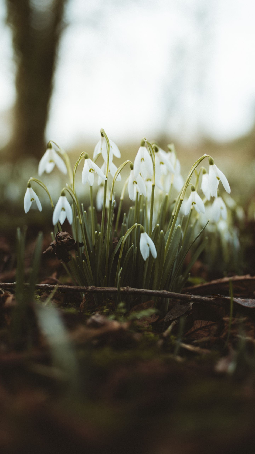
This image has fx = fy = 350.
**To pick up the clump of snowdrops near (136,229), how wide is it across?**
About 0.124 m

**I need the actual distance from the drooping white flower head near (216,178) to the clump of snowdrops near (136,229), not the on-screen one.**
About 0.062 m

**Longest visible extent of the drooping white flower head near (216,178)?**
About 0.027 m

